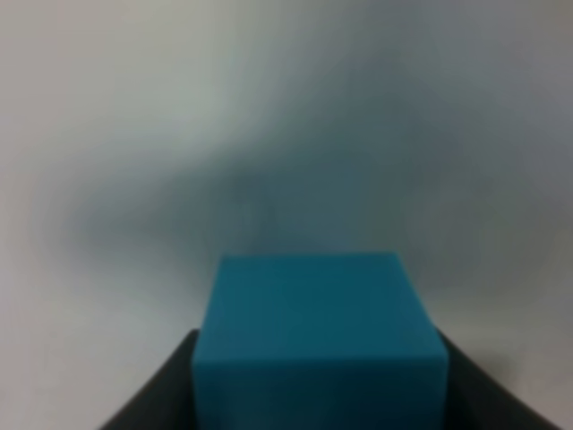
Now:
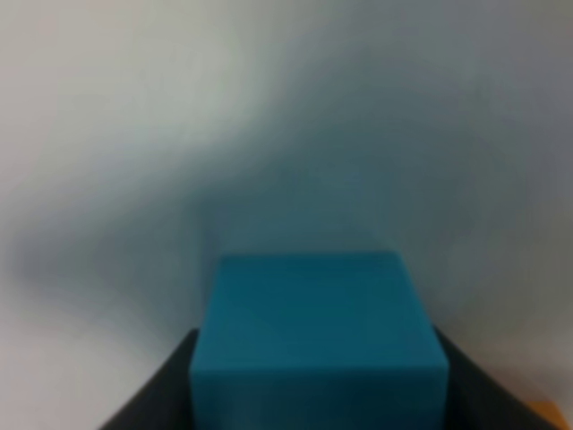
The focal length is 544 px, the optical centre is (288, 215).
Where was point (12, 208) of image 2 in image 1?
[56, 231]
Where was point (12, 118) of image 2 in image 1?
[62, 160]
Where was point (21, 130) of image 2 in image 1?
[68, 169]
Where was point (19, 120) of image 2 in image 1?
[67, 162]
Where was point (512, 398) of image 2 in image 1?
on the gripper
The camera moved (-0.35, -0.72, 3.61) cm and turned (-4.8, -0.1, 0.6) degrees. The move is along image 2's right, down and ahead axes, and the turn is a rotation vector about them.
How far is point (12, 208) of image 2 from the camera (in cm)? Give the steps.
Match in image 1: (56, 231)
Lens distortion: small
With the camera's turn undone = (56, 231) rotated by (4.8, 0.1, -0.6) degrees = (57, 188)
Shift in x = 57 − 12 = 45 px
Pixels from centre = 57 − 288 = -231 px
Depth = (focal length × move right − pixels from centre × move ahead) / shift = (544 × (-0.35) − (-231) × 3.61) / 45 = (-190.4 − (-833.91)) / 45 = 643.51 / 45 = 14.3 cm
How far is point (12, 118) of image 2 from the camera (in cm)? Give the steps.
Match in image 1: (62, 160)
Lens distortion: small
With the camera's turn undone = (62, 160) rotated by (4.8, 0.1, -0.6) degrees = (60, 116)
Shift in x = 60 − 12 = 48 px
Pixels from centre = 60 − 288 = -228 px
Depth = (focal length × move right − pixels from centre × move ahead) / shift = (544 × (-0.35) − (-228) × 3.61) / 48 = (-190.4 − (-823.08)) / 48 = 632.68 / 48 = 13.2 cm
